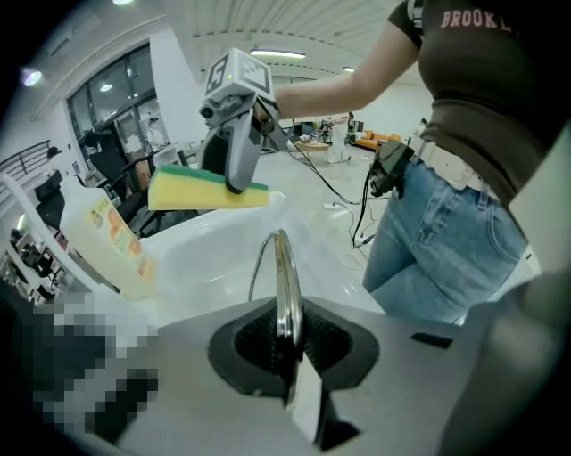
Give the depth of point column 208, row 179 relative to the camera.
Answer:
about 11cm
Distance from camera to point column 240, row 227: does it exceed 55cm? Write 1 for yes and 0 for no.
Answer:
0
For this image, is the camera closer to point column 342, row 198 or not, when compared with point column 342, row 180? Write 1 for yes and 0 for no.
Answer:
1
